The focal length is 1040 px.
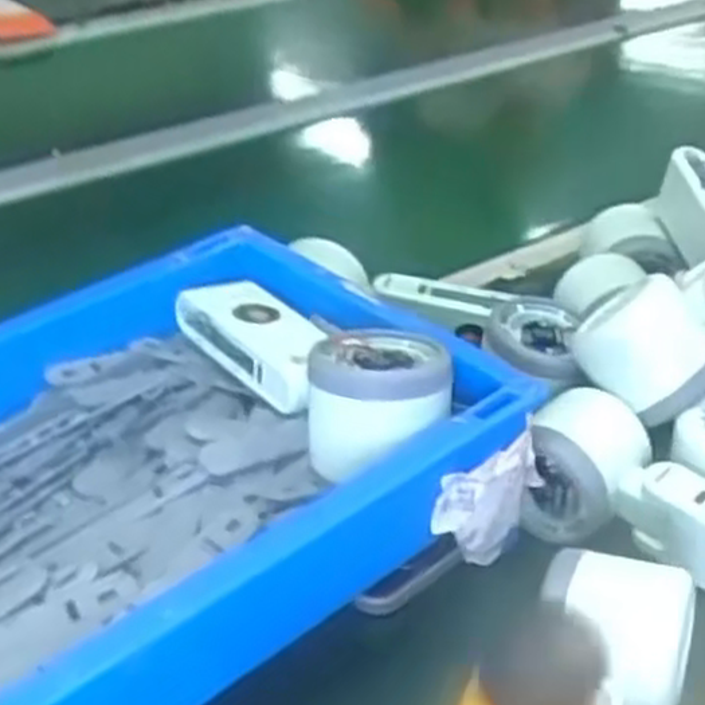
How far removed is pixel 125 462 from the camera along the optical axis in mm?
449

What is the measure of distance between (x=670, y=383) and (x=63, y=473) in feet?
0.861

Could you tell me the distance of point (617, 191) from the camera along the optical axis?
7.844ft

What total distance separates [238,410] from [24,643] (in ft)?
0.474

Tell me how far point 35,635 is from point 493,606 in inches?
7.12

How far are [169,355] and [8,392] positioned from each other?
0.232ft

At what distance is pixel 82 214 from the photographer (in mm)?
950

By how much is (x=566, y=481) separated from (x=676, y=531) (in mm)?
52

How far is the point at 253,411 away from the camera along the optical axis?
1.541 ft

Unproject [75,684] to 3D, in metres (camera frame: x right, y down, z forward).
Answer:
(-0.082, 0.101, 0.322)

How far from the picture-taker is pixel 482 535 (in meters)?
0.435

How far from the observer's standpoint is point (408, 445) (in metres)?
0.398

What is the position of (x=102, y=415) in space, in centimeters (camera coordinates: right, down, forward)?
(-10.5, 2.9, 46.8)

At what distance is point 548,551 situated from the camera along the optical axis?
17.76 inches

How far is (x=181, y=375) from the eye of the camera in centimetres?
49.3

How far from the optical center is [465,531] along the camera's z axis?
0.430m

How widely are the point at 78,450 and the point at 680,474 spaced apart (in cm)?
25.3

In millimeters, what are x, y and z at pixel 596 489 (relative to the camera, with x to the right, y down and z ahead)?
(105, 59, 431)
